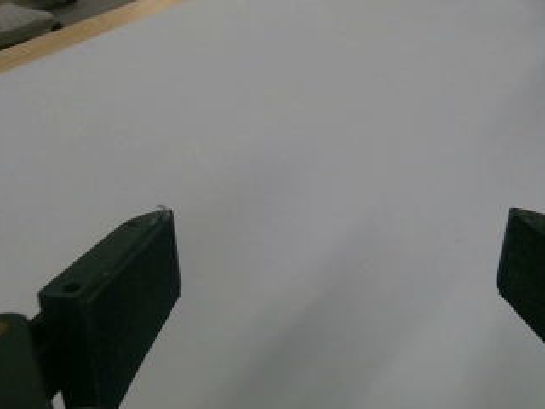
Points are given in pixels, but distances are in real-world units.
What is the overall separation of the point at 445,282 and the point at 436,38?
0.22 m

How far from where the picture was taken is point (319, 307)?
162mm

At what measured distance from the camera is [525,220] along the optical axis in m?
0.08

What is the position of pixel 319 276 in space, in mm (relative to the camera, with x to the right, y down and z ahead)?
(22, 34, 171)

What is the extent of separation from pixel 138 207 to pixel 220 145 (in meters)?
0.06

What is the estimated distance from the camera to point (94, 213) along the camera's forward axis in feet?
0.68

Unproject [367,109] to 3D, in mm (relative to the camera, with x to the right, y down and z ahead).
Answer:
(63, -63, 242)

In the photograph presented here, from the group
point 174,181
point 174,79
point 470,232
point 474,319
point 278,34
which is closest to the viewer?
point 474,319

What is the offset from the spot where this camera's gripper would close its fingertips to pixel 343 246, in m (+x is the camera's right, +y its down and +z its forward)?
(0.017, 0.014, 0.068)

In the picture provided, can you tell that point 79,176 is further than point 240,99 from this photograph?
No

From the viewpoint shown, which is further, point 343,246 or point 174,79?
point 174,79

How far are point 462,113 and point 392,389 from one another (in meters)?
0.18

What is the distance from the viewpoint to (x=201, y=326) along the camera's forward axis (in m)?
0.16

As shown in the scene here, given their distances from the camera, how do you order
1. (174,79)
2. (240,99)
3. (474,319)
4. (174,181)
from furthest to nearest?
(174,79)
(240,99)
(174,181)
(474,319)

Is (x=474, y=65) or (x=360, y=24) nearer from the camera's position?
(x=474, y=65)

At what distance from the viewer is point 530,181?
7.59 inches

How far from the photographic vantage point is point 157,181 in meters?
0.22

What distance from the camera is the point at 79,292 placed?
6.4cm

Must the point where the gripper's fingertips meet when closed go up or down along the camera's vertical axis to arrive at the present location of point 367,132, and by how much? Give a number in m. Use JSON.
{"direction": "up", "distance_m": 0.052}

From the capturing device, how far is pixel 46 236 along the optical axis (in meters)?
0.20

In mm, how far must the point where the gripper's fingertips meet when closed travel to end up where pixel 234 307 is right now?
76

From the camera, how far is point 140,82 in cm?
28.2

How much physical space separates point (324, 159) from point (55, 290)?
0.17 m

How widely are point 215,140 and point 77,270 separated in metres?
0.17

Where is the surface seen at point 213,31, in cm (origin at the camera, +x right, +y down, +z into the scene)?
(-5.0, -15.0, 32.2)

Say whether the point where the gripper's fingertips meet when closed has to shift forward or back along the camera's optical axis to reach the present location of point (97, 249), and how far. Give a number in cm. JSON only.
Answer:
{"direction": "back", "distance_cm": 3.3}

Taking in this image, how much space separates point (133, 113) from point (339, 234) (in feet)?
0.55
